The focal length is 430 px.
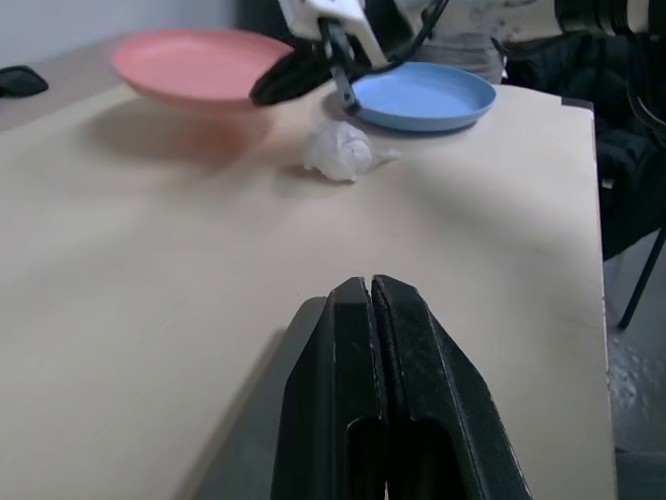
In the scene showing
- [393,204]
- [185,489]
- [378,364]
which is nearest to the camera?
[378,364]

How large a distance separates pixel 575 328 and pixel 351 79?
221 mm

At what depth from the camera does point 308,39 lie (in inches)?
12.09

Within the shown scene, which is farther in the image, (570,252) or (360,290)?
(570,252)

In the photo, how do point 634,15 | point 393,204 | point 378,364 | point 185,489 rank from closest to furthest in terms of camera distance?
point 378,364 → point 185,489 → point 634,15 → point 393,204

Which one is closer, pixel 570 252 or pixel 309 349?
pixel 309 349

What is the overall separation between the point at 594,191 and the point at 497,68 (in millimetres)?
501

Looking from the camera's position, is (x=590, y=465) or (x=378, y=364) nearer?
(x=378, y=364)

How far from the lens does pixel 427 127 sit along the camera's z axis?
45.7cm

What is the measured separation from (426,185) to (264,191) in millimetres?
144

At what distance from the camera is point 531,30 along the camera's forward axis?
12.10 inches

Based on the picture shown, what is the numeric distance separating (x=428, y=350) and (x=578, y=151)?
46.5 centimetres

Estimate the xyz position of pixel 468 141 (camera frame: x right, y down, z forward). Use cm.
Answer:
(14.5, -11.6, 45.3)

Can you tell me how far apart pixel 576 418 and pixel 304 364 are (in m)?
0.21

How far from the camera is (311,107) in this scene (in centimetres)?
51.3

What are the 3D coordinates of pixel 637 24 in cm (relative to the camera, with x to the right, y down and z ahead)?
(19.3, -14.3, 26.6)

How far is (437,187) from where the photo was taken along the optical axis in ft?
1.24

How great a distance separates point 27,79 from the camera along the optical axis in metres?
0.56

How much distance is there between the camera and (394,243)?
31.8 cm

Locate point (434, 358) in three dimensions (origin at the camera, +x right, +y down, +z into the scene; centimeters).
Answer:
(1.6, 1.7, 6.6)

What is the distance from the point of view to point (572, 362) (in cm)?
24.2

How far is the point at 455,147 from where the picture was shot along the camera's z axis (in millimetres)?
440

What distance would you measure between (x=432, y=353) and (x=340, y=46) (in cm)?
25.0
